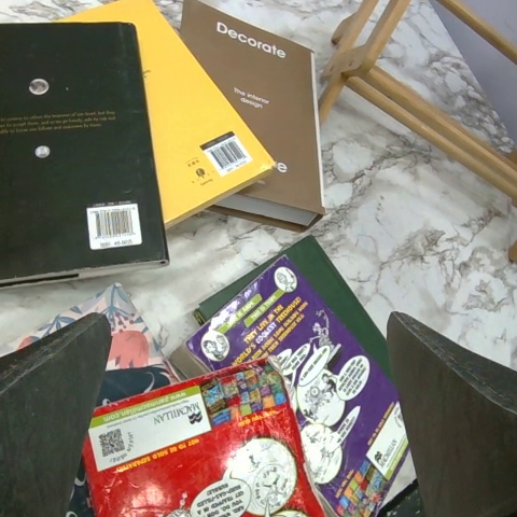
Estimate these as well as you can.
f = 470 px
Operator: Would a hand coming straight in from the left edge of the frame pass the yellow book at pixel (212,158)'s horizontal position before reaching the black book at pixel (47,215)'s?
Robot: no
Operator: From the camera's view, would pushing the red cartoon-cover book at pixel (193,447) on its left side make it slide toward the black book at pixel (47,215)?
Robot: no
